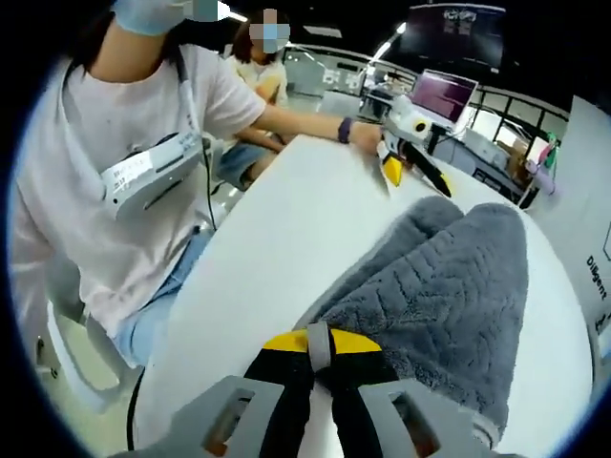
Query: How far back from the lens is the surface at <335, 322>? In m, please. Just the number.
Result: 0.120
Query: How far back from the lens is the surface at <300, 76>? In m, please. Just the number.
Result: 4.551
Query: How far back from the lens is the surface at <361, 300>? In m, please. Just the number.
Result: 0.131
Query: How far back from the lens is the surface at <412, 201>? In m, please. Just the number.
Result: 0.289
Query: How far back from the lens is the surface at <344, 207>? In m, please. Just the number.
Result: 0.236
